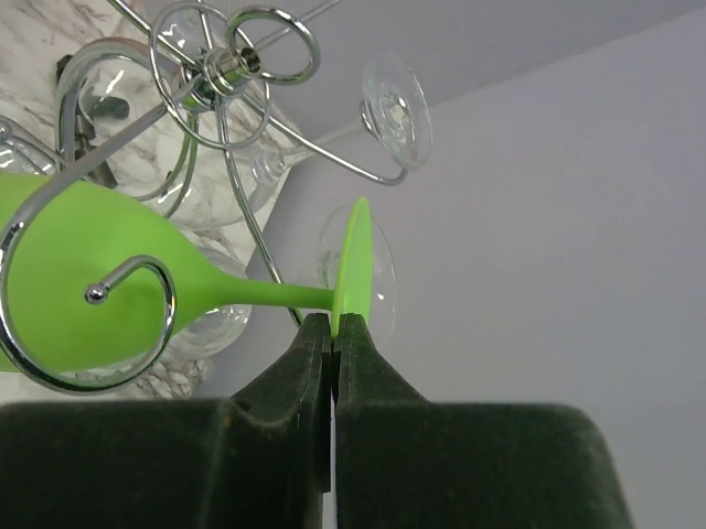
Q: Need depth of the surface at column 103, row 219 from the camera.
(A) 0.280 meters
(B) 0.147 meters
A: B
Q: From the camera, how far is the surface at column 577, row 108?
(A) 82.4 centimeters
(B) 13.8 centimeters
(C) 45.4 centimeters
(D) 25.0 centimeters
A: C
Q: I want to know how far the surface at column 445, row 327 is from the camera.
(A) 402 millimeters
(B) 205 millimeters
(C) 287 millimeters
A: A
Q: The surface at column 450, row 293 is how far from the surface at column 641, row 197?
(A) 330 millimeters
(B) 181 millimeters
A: B
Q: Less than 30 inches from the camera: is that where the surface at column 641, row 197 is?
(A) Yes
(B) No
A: A
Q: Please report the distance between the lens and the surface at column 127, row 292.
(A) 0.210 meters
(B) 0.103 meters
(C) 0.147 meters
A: C
